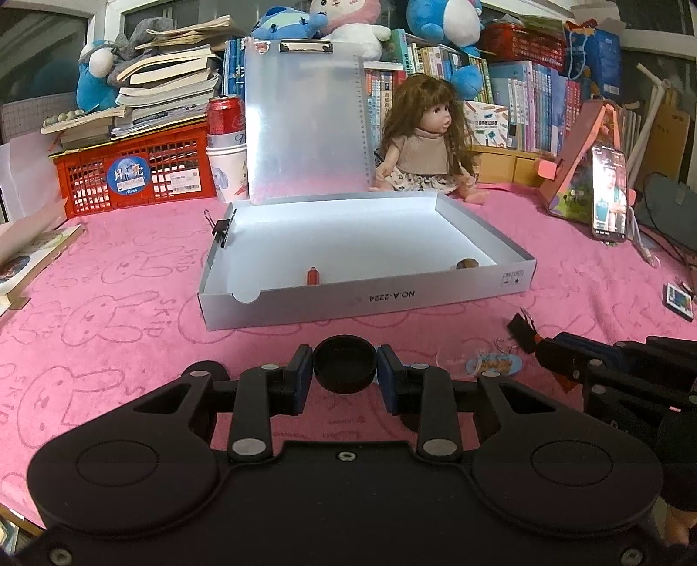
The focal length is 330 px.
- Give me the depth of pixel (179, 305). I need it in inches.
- 10.4 in.
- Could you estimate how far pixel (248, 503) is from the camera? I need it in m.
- 0.044 m.
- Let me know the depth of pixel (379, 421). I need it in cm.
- 17.5 cm.
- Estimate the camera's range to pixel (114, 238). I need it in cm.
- 40.1 cm.
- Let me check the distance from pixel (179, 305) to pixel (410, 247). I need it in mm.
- 251 mm.
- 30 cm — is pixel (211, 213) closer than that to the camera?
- No.
